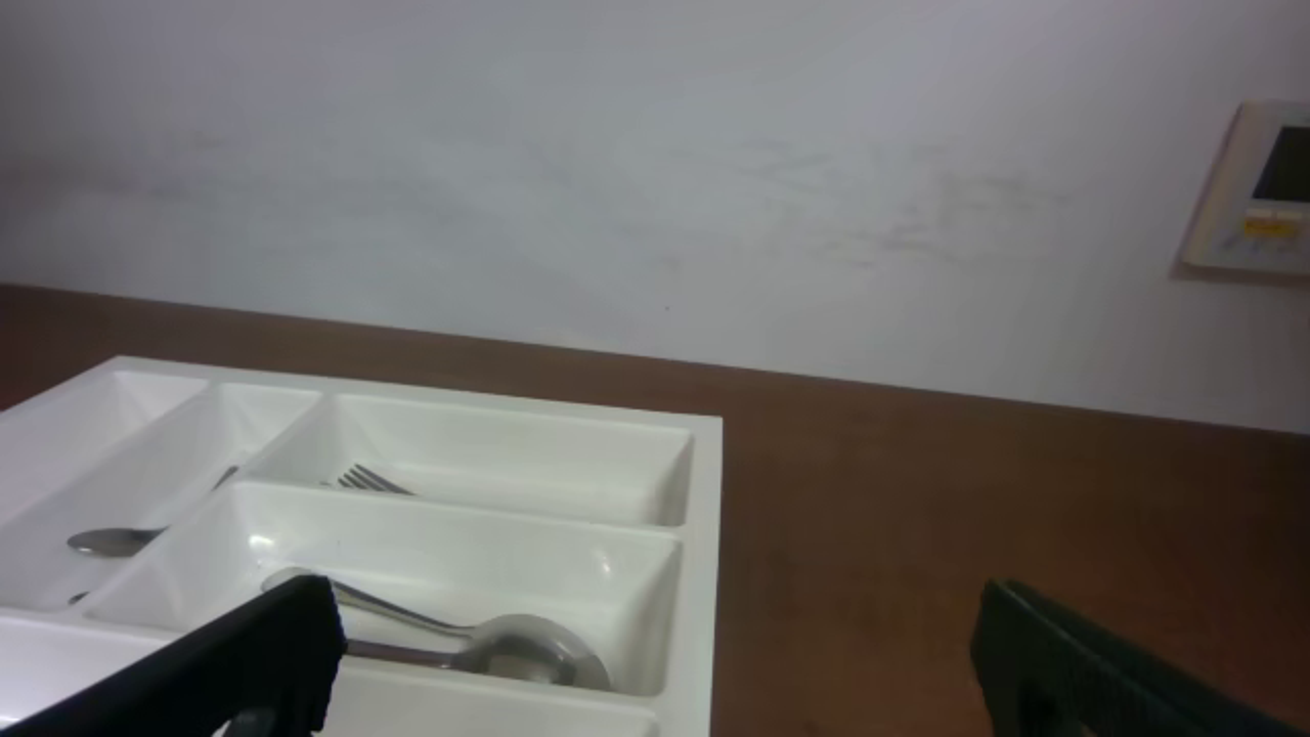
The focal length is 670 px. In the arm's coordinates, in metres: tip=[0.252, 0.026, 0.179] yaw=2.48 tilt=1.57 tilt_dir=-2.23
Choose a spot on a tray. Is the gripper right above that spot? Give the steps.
Tray: pixel (553, 525)
Where the gripper would land: below the picture
Error right in the picture: about -0.041 m
Error up in the picture: about 0.201 m
Picture right, in the arm's axes = (cos(yaw), sin(yaw)) = (cos(2.48), sin(2.48)) = (-0.789, 0.614)
Picture up, in the arm's axes = (-sin(yaw), cos(yaw)) = (-0.614, -0.789)
Move = error right * picture right + error up * picture up = -0.041 * (-0.789, 0.614) + 0.201 * (-0.614, -0.789) = (-0.091, -0.184) m
Goal = tip + move = (0.252, 0.026) + (-0.091, -0.184) = (0.161, -0.158) m
Length of the move = sqrt((-0.091)^2 + (-0.184)^2) = 0.205 m
Lined up (within 0.02 m)? 0.205 >= 0.02, so no
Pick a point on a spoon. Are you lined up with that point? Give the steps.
Spoon: pixel (520, 645)
Where the gripper would land: below the picture
Error right in the picture: about -0.051 m
Error up in the picture: about 0.157 m
Picture right, in the arm's axes = (cos(yaw), sin(yaw)) = (cos(2.48), sin(2.48)) = (-0.789, 0.614)
Picture up, in the arm's axes = (-sin(yaw), cos(yaw)) = (-0.614, -0.789)
Move = error right * picture right + error up * picture up = -0.051 * (-0.789, 0.614) + 0.157 * (-0.614, -0.789) = (-0.056, -0.155) m
Goal = tip + move = (0.252, 0.026) + (-0.056, -0.155) = (0.196, -0.129) m
Length of the move = sqrt((-0.056)^2 + (-0.155)^2) = 0.165 m
Lined up (within 0.02 m)? 0.165 >= 0.02, so no
